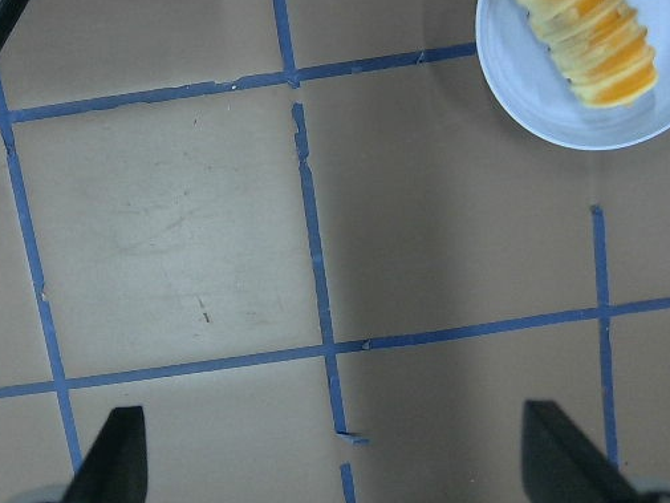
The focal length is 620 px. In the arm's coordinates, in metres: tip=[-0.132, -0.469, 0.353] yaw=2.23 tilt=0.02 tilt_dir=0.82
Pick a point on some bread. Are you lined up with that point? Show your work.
Bread: at (583, 16)
Where the gripper would land: (297, 208)
Gap right in the image ≈ 0.209 m
Gap up in the image ≈ 0.144 m
Image right, in the arm's axes = (cos(yaw), sin(yaw)) = (cos(2.23), sin(2.23)) = (-0.612, 0.790)
Image up, in the arm's axes = (-sin(yaw), cos(yaw)) = (-0.790, -0.612)
Move = gap right × image right + gap up × image up = 0.209 × (-0.612, 0.790) + 0.144 × (-0.790, -0.612) = (-0.242, 0.077) m
New position = tip + move = (-0.132, -0.469) + (-0.242, 0.077) = (-0.374, -0.392) m
Length of the move = √((-0.242)² + 0.077²) = 0.254 m
Lined up (within 0.02 m)? 0.254 ≥ 0.02, so no
